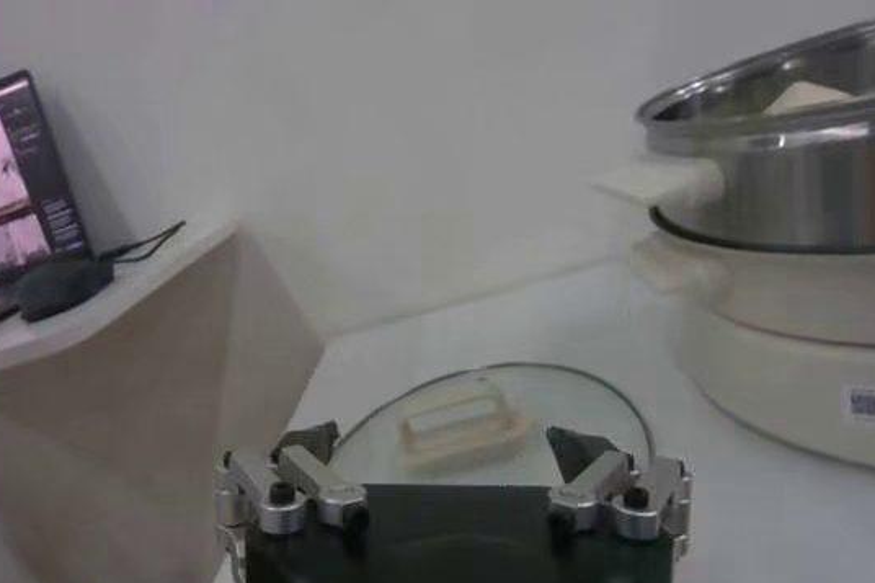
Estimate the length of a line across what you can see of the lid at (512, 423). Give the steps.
True size ≈ 26.6 cm
Opposite edges: (362, 421), (647, 426)
Size in pixels = √((647 − 362)² + (426 − 421)²) = 285 px
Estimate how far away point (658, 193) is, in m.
0.304
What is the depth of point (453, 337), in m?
0.654
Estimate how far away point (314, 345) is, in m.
0.799
